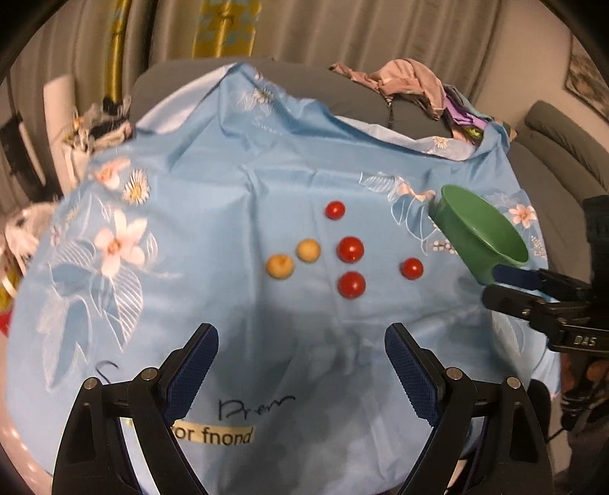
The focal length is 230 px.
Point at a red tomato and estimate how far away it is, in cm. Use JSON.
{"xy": [352, 284], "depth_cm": 22.5}
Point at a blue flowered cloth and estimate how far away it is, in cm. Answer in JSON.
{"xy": [231, 172], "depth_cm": 29.4}
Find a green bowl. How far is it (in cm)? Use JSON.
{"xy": [472, 236], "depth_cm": 25.7}
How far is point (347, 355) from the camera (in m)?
0.165
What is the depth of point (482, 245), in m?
0.248
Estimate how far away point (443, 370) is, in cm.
7.0
